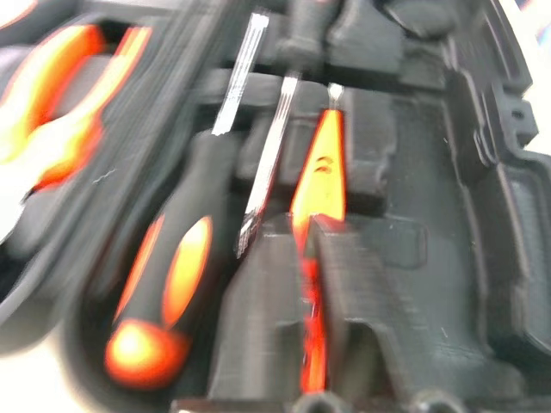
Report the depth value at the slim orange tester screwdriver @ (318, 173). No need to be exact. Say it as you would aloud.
one hundred twenty millimetres
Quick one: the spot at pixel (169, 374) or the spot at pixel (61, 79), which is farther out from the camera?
the spot at pixel (61, 79)
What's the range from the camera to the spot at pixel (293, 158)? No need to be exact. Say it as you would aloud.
one hundred twenty-nine millimetres
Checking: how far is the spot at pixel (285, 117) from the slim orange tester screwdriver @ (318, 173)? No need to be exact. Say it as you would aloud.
thirty-one millimetres
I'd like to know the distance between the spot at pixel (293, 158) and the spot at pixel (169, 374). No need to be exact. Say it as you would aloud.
eighty-two millimetres
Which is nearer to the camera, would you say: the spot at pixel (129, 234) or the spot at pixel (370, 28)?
the spot at pixel (129, 234)
